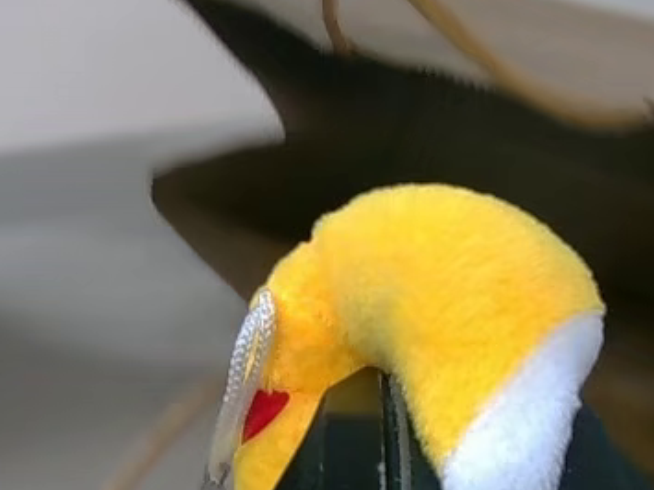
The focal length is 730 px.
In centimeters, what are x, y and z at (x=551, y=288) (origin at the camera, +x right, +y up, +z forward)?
(2.3, -0.4, 7.3)

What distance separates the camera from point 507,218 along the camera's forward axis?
0.276ft

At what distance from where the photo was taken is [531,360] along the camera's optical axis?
0.220 ft

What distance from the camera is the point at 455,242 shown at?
82 millimetres

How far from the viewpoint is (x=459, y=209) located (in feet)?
0.287

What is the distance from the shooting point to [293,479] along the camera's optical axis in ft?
0.219

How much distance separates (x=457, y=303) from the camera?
0.245 ft

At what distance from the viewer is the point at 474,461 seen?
62mm

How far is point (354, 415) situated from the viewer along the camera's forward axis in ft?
0.243

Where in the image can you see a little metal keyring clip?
[216,465]

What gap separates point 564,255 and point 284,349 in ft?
0.138

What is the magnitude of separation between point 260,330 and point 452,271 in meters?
0.037

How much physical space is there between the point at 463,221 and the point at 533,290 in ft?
0.048

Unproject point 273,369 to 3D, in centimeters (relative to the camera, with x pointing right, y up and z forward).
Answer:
(-0.8, -1.8, 10.5)

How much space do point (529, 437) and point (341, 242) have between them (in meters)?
0.043
